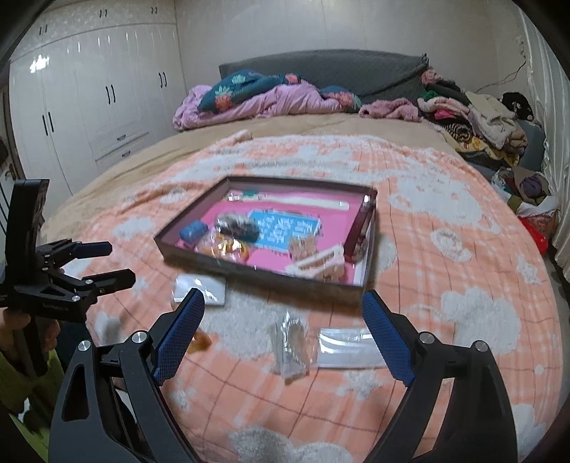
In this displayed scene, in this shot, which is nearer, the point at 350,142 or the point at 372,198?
the point at 372,198

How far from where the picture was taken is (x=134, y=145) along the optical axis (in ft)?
6.239

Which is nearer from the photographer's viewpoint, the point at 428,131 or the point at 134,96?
the point at 428,131

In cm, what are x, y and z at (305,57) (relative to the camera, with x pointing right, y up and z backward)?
(21.9, 171.0, -159.2)

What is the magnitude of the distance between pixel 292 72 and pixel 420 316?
2252 millimetres

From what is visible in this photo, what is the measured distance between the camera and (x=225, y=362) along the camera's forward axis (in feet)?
0.628

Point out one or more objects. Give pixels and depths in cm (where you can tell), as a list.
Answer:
- white clip (317, 264): 24.4 cm
- dark box tray (249, 272): 24.4 cm
- white earring card (213, 291): 25.2 cm
- flat clear packet (347, 347)
- small clear bag (290, 342)

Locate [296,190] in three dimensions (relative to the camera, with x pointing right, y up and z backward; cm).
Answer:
(2.5, 8.4, -41.7)

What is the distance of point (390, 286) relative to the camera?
0.232m

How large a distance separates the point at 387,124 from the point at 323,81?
1042mm

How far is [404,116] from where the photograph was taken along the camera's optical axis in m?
1.122

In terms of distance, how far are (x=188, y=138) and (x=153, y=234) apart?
110.9cm

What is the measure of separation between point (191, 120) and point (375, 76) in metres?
1.641

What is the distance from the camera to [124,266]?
30.9 centimetres

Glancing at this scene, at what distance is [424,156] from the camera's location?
57.3cm

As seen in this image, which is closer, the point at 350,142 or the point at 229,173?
the point at 229,173

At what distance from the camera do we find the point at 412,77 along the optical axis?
1308 millimetres

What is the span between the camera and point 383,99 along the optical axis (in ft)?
5.030
